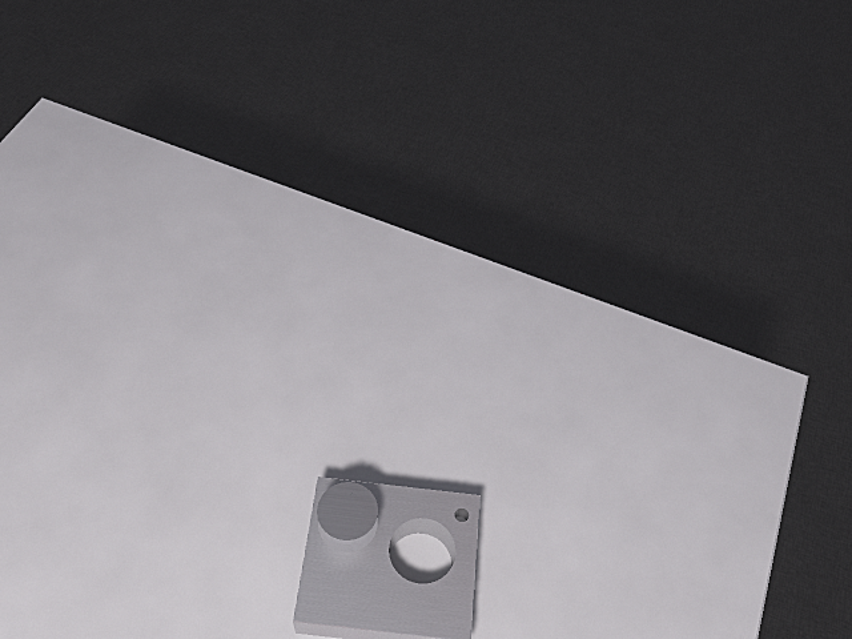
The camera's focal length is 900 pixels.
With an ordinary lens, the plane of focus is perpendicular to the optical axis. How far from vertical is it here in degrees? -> about 57°
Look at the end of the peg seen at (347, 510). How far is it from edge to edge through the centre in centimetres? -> about 4 centimetres
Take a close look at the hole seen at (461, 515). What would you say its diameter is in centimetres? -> about 1 centimetre
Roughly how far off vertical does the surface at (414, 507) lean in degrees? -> about 90°
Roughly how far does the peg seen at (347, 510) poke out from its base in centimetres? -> about 2 centimetres
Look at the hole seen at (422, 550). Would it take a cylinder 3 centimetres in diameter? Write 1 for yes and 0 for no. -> 1
